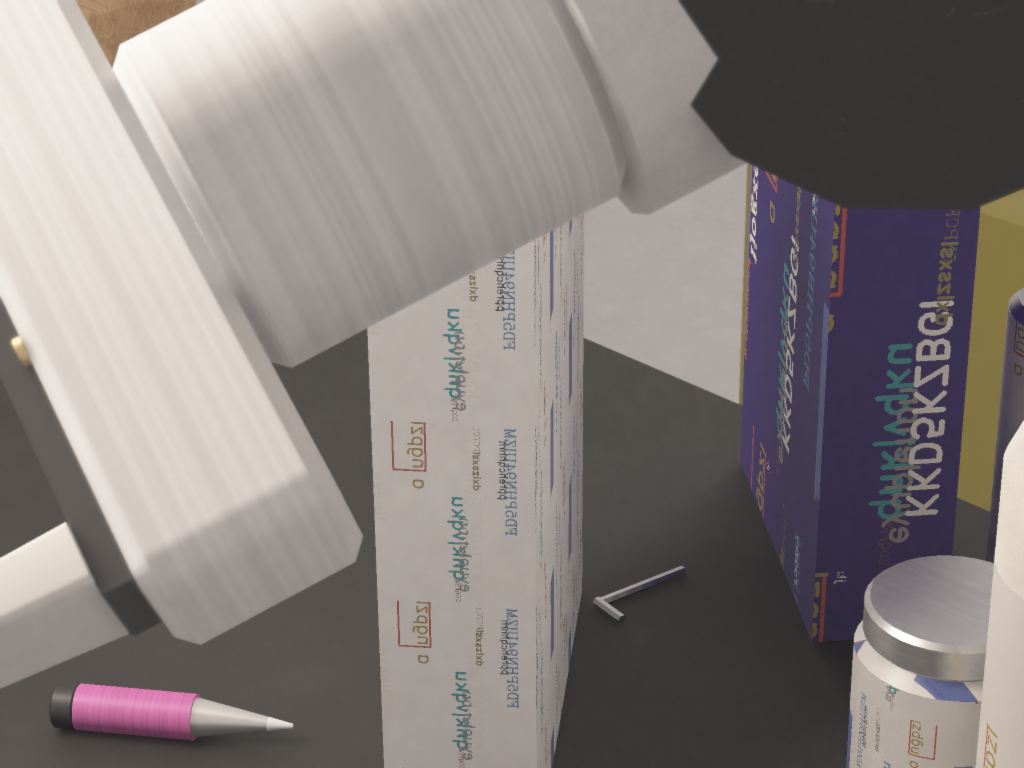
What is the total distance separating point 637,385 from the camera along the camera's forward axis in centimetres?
129.1

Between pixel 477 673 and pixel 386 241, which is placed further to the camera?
pixel 477 673

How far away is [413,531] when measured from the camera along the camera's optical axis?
89.8cm

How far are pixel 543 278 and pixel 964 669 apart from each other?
0.659 ft

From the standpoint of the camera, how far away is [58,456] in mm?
417

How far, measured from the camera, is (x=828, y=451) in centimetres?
104.1

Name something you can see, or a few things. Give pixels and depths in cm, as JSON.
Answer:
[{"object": "hex key", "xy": [633, 590], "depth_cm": 111.7}]

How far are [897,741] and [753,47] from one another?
0.55 meters

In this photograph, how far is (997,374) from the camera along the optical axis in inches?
83.53

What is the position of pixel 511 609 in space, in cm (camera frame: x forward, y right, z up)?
(90.8, 0.0, -7.9)

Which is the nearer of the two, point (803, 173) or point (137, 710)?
point (803, 173)

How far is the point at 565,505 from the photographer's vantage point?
101.4 centimetres

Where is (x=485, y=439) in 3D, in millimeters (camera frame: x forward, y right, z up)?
(878, -9, -19)

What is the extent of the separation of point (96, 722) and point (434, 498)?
0.692 feet

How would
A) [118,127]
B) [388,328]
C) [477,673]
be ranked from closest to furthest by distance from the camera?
[118,127]
[388,328]
[477,673]

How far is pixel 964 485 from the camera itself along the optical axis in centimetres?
218.8

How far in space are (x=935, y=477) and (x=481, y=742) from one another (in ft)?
0.77

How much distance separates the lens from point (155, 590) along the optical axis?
0.40 m
